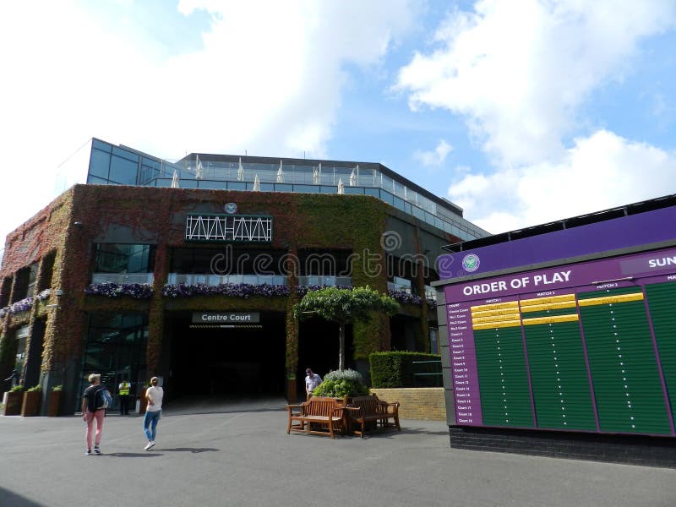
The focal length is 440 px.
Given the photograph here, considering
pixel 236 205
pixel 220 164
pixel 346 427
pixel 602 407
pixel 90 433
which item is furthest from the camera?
pixel 220 164

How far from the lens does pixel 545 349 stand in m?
7.72

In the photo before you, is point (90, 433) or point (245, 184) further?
point (245, 184)

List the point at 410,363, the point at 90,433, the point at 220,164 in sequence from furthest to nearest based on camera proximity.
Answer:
the point at 220,164 → the point at 410,363 → the point at 90,433

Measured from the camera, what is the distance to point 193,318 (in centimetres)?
2142

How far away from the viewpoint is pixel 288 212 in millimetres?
23375

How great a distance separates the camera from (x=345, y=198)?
78.9 feet

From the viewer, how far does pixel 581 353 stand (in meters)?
7.31

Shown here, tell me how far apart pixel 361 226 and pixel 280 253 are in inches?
184

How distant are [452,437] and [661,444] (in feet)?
11.1

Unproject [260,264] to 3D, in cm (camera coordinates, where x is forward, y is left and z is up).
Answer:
(2428, 430, -59)

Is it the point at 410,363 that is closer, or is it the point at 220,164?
the point at 410,363

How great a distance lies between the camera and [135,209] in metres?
22.8

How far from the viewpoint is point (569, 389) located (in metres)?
7.32

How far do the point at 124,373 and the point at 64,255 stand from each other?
7183 mm

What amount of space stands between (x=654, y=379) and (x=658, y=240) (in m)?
2.13

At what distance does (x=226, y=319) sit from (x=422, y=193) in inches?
1147

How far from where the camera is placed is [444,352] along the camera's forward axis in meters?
9.01

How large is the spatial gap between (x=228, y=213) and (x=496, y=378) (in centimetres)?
1777

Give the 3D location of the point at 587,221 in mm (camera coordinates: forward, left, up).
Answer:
(7762, -4441, 564)

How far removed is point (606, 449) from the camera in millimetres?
6824

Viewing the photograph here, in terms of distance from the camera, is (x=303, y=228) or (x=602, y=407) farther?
(x=303, y=228)

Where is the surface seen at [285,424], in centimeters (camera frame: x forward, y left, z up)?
(1294, 157, -507)
